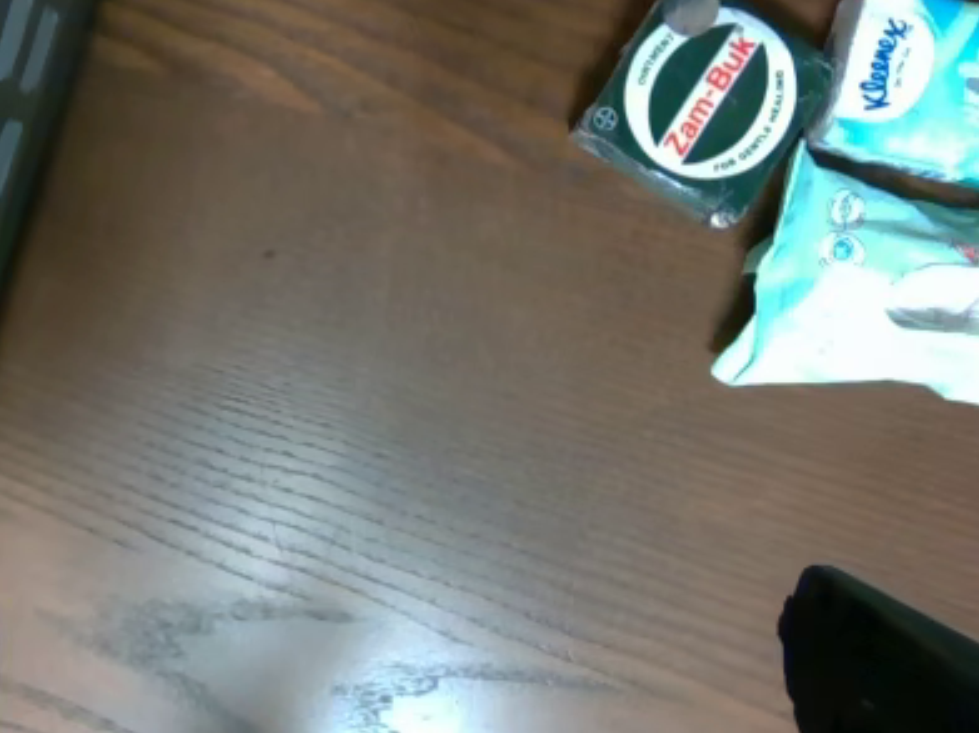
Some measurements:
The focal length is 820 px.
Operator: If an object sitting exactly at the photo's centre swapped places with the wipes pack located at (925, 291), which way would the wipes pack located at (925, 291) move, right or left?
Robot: left
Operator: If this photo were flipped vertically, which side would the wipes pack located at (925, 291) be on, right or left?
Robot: right
